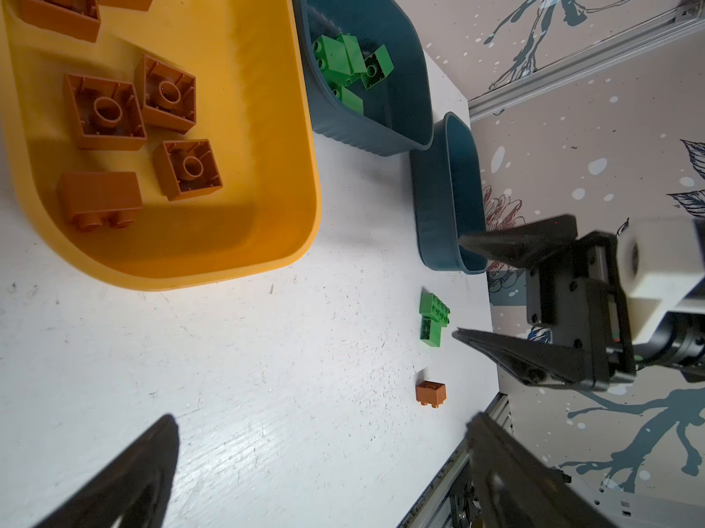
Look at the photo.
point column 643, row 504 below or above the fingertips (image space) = below
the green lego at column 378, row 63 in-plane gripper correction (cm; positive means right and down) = [7.7, -12.5]
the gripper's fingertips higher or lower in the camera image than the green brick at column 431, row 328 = lower
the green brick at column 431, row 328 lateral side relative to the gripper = right
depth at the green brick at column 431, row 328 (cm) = 46.2
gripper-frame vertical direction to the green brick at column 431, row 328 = down
